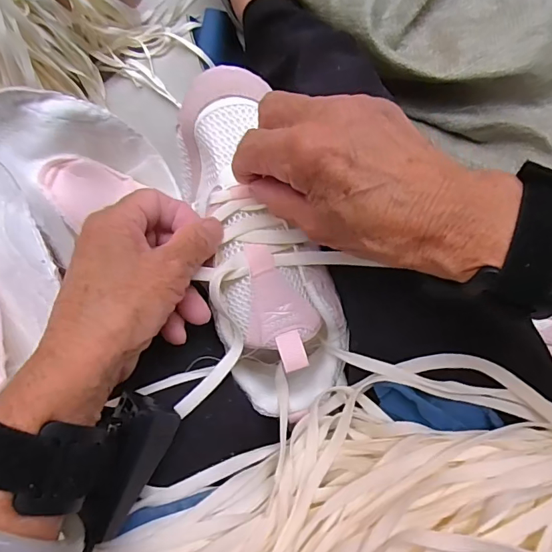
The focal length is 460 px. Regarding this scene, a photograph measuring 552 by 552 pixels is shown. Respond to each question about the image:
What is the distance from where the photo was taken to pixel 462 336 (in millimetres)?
257

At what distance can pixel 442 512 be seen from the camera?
237mm

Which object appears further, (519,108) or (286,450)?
(519,108)

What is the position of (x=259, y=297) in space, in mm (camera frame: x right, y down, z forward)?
(-10, 13, 274)

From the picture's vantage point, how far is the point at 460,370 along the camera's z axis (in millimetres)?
274

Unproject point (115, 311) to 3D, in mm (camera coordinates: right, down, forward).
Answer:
(-72, 16, 203)

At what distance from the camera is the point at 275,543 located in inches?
9.94

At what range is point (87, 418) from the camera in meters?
0.201

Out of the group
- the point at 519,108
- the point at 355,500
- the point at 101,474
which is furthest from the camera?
the point at 519,108

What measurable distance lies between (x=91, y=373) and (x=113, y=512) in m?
0.086

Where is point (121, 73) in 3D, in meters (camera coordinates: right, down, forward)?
(-0.194, -0.253, 0.570)

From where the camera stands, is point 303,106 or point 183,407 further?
point 183,407

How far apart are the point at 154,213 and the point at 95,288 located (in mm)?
70

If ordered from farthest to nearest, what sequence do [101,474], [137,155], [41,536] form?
1. [137,155]
2. [101,474]
3. [41,536]

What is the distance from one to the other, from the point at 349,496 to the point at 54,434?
163 mm

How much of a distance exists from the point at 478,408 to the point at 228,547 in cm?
16.3

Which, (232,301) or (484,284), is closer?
(484,284)

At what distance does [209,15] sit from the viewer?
557mm

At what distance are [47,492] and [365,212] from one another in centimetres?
17.3

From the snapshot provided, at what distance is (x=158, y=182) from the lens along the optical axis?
18.12 inches

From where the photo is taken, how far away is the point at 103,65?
1.851 feet

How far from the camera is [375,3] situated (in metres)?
0.458

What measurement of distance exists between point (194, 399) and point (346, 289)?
0.385ft
